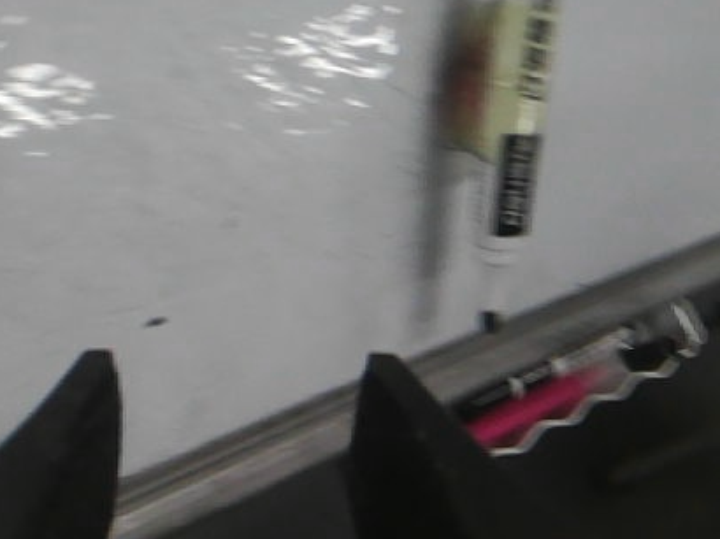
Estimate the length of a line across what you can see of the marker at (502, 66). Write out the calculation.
Physical size: about 2.5 cm
Edge pixels: (457, 60), (549, 73)
Apparent size = sqrt((549 - 457)^2 + (73 - 60)^2) = 93 px
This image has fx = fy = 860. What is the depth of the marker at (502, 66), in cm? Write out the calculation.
Depth = focal length * physical size / apparent size = 860 * 2.5 / 93 = 23.1 cm
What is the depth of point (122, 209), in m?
0.207
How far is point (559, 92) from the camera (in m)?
0.267
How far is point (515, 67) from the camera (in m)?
0.232
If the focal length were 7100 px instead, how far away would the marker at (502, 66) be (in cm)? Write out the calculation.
Depth = focal length * physical size / apparent size = 7100 * 2.5 / 93 = 190.9 cm
